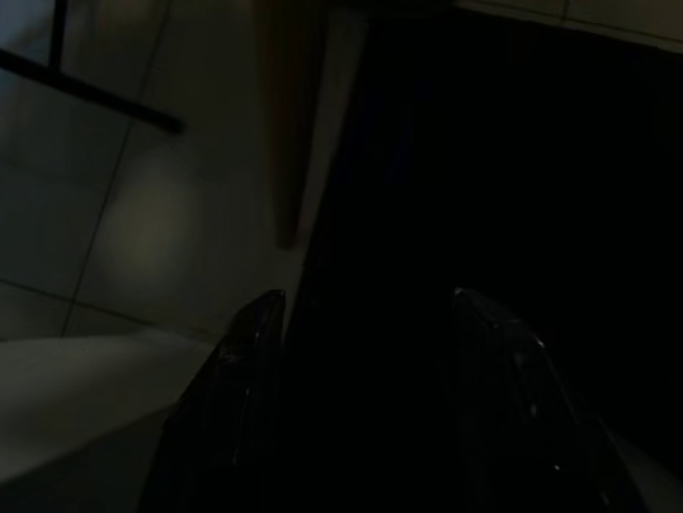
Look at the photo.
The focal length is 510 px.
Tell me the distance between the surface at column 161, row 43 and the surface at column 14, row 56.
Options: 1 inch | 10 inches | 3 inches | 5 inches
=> 10 inches
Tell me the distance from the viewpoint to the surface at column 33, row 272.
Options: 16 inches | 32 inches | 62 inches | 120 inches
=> 32 inches
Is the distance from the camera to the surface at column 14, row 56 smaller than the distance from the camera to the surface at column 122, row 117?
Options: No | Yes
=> Yes
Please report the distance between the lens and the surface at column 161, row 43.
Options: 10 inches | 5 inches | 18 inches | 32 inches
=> 32 inches
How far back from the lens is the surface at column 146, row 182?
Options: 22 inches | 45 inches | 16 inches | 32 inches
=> 32 inches
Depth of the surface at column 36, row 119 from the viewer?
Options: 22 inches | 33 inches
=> 33 inches
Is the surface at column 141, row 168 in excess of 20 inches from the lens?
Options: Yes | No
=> Yes
